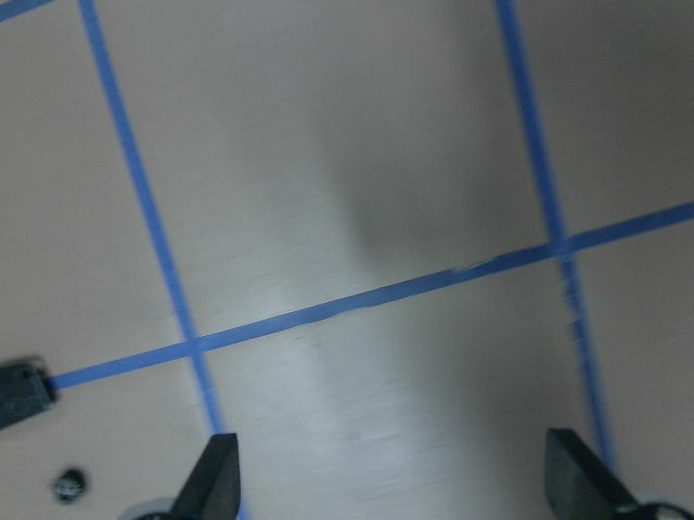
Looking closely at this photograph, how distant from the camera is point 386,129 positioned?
290 millimetres

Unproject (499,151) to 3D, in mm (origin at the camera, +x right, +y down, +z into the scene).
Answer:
(86, -63, 292)

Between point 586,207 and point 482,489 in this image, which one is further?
point 482,489

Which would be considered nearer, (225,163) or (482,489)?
(225,163)

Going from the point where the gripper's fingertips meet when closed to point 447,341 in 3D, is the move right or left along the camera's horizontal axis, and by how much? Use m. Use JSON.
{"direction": "right", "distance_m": 0.046}

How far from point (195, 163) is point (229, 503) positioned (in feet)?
0.685

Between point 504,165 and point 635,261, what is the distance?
9.8cm

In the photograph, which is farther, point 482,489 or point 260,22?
point 482,489

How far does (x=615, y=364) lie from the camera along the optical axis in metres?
0.306

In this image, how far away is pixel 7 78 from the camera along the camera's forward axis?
0.287m

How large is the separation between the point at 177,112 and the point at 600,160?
0.247m

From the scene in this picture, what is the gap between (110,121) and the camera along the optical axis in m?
0.291

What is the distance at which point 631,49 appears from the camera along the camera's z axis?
0.285 meters

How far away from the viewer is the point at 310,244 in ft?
0.980

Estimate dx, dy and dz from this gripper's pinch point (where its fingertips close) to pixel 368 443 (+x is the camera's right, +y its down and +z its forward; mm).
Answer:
(-2, 57, 152)

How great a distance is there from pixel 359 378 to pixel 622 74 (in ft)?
0.772

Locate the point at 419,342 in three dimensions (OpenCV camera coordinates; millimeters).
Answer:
(41, 51, 305)

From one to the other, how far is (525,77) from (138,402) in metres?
0.302

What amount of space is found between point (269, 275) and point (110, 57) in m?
0.154

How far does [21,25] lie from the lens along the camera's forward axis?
0.284 meters

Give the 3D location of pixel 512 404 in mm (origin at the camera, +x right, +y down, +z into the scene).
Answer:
(99, 90, 309)

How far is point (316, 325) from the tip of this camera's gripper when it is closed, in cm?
14.9

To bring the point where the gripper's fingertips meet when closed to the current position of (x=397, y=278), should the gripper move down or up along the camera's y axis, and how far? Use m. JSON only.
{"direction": "up", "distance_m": 0.047}

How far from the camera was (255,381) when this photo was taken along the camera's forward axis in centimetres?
30.8

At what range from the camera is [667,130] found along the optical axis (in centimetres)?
29.0
